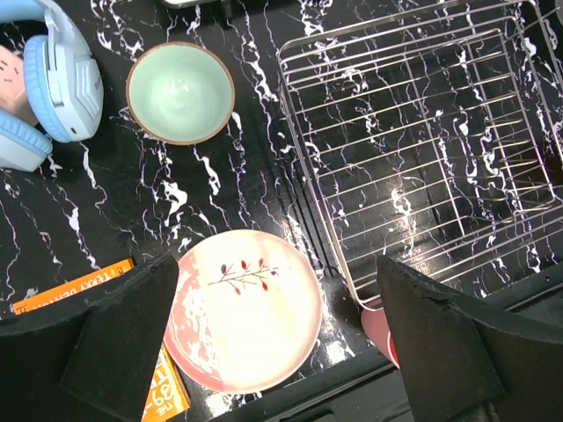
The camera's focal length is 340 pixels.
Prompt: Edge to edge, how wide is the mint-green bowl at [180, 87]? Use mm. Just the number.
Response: 119

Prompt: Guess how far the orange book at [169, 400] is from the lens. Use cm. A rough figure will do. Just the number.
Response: 41

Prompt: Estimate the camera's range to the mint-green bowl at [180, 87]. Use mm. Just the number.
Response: 418

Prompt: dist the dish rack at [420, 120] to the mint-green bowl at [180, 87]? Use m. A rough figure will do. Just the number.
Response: 0.35

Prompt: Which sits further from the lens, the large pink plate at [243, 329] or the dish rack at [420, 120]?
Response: dish rack

